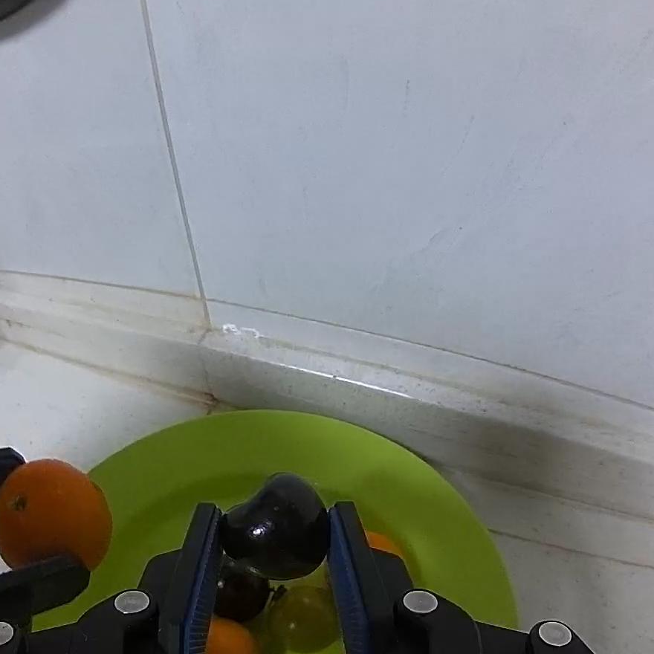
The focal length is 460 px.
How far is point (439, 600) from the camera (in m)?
0.074
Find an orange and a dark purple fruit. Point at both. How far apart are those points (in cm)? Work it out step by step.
Orange: at (50, 512), depth: about 11.8 cm
Dark purple fruit: at (275, 524), depth: about 10.6 cm
Difference across the image: about 6.5 cm
Depth difference = 11.8 - 10.6 = 1.2 cm
Straight-line distance = sqrt(difference across the image^2 + depth difference^2) = sqrt(6.5^2 + 1.2^2) = 6.6 cm
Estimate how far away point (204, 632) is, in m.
0.082
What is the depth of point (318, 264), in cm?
18.6
